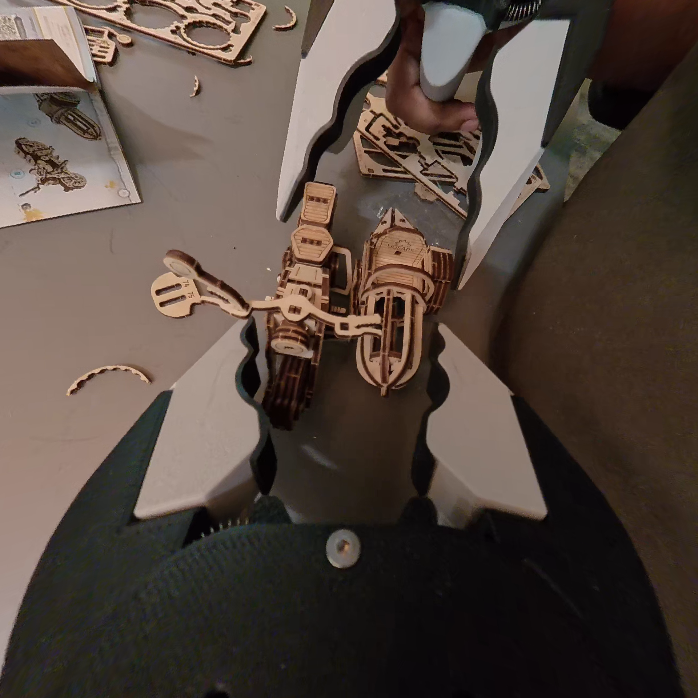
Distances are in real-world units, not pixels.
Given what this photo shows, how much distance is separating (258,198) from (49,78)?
0.360ft

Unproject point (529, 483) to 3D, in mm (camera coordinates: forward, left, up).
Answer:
(65, -40, -30)

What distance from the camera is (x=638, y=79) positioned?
8.31 inches

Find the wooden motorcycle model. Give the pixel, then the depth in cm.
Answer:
[298, 328], 10.4 cm

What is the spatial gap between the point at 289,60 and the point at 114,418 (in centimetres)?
29.7

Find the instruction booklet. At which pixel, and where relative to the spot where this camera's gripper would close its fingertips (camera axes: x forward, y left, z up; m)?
[56, 150], offset (0.016, 0.168, 0.100)

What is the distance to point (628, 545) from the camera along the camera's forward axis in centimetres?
5.5

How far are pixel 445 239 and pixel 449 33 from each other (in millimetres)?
103

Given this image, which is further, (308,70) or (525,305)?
(525,305)

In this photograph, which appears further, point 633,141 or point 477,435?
point 633,141

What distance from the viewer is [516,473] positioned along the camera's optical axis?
0.067 meters

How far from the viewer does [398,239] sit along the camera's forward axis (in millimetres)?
149

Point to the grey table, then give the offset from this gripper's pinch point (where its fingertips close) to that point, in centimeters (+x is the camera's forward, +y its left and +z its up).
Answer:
(175,189), offset (2.9, 10.8, 8.4)

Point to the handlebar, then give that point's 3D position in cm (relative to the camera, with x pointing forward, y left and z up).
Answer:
(301, 306), at (10.2, 1.6, 1.5)

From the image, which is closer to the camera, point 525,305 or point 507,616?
point 507,616

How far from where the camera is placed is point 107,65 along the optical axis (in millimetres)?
203

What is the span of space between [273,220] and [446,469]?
0.585 ft

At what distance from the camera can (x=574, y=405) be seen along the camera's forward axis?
126mm

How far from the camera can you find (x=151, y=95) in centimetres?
20.2

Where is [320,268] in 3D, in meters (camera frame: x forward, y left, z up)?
(0.128, 0.012, 0.035)

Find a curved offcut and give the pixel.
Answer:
(102, 369)

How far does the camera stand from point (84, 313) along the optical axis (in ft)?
0.484
